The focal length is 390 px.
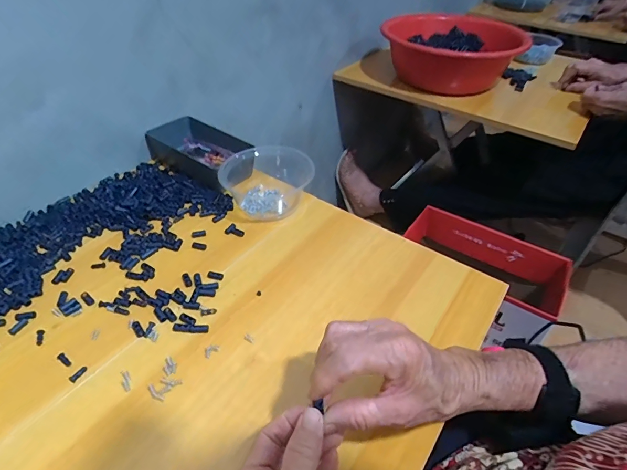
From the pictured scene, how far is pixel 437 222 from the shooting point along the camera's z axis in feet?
3.481

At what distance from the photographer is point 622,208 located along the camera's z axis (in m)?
0.823

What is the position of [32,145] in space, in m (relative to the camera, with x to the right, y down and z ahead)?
(-0.380, -0.122, 0.527)

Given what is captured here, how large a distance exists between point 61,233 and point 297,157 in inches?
13.52

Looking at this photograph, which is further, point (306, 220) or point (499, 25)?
point (499, 25)

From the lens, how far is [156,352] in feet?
1.325

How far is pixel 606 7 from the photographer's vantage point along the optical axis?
1.521 metres

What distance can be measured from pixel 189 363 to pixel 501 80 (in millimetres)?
980

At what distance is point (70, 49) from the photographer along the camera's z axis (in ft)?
1.715

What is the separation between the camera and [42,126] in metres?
0.532

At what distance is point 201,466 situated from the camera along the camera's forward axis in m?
0.326

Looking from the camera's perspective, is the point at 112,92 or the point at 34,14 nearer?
the point at 34,14

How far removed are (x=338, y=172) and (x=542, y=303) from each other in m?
0.721

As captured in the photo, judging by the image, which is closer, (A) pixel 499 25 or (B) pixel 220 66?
(B) pixel 220 66

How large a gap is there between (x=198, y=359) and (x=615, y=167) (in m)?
0.917

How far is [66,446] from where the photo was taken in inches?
13.21

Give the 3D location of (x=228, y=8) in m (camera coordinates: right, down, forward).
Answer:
(-0.153, -0.409, 0.693)

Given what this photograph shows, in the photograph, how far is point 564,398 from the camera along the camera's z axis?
0.307m

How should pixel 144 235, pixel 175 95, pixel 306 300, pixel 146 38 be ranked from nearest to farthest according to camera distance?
1. pixel 306 300
2. pixel 144 235
3. pixel 146 38
4. pixel 175 95

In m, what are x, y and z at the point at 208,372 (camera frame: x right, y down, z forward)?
(-0.104, 0.136, 0.387)

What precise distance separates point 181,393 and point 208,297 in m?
0.114

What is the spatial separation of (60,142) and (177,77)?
8.34 inches

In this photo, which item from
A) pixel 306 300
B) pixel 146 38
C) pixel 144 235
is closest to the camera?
pixel 306 300
